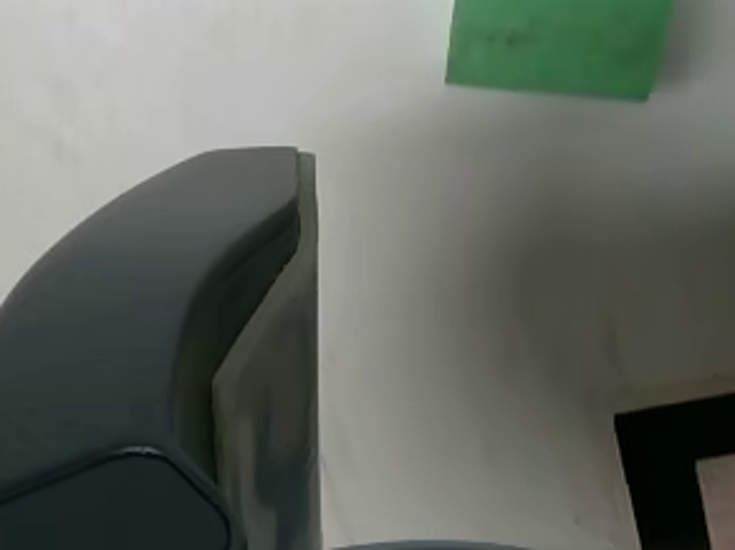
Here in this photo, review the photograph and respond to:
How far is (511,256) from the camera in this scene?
25.6 cm

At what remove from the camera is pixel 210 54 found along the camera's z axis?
0.242m

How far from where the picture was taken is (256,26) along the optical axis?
23.9cm

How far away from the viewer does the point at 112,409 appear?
0.254 feet

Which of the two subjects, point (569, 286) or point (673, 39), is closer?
point (673, 39)

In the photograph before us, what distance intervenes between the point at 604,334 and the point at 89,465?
206mm

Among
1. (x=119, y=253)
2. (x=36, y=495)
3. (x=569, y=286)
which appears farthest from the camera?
(x=569, y=286)

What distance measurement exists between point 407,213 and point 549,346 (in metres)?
0.052

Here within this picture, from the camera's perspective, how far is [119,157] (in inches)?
9.97

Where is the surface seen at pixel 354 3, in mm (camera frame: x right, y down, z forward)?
(-3, -65, 236)

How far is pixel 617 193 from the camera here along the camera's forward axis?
0.248 metres

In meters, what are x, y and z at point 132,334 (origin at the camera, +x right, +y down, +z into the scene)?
(-0.020, 0.005, 0.084)

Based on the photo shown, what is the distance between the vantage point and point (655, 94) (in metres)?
0.239

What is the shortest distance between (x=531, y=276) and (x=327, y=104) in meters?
0.068

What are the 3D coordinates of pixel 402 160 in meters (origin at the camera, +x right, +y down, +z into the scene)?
(0.008, -0.029, 0.249)

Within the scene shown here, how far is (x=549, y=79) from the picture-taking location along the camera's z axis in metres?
0.201

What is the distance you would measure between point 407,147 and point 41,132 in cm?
9.5

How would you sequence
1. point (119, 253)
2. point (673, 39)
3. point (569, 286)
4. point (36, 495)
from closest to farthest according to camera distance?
point (36, 495) < point (119, 253) < point (673, 39) < point (569, 286)

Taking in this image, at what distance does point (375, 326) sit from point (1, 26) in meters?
0.124

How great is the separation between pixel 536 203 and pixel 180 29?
9.8cm

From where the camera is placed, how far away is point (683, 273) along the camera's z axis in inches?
10.02
